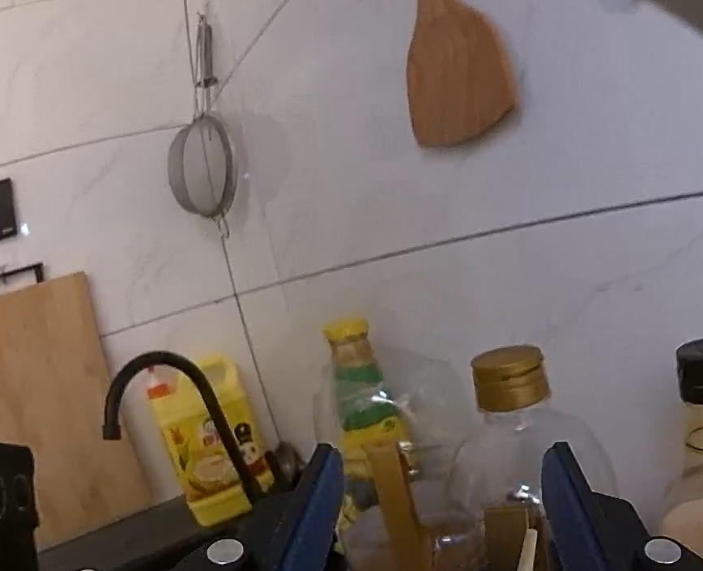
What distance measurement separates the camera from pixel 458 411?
384 millimetres

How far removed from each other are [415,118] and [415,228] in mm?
88

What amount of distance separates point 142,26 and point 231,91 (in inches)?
12.17

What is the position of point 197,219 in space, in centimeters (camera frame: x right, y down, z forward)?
(-25.4, -10.9, 78.8)

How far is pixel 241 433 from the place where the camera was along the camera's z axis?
0.709 m

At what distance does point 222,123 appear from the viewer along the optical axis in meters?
0.635

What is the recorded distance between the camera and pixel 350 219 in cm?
46.5

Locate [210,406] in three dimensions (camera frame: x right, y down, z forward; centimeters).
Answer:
(-18.5, 15.1, 61.2)

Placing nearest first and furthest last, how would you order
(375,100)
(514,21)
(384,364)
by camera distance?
(514,21) → (375,100) → (384,364)

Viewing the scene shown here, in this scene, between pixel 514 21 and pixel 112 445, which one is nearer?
pixel 514 21

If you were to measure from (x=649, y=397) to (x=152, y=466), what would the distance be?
698mm

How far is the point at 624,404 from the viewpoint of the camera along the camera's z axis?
26.0 cm

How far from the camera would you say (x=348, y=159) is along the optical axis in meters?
0.444

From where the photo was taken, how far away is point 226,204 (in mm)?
660

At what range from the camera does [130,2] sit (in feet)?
2.429

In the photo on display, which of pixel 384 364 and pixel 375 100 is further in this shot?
pixel 384 364

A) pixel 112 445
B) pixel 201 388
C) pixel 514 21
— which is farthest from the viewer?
pixel 112 445

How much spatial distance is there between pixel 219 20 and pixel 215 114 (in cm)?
15.5

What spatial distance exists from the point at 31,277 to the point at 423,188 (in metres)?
0.603

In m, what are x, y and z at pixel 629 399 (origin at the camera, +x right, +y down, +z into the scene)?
(0.163, 0.066, 0.257)

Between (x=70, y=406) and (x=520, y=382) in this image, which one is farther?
(x=70, y=406)

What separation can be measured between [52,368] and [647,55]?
760 mm

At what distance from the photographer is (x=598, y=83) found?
0.231m
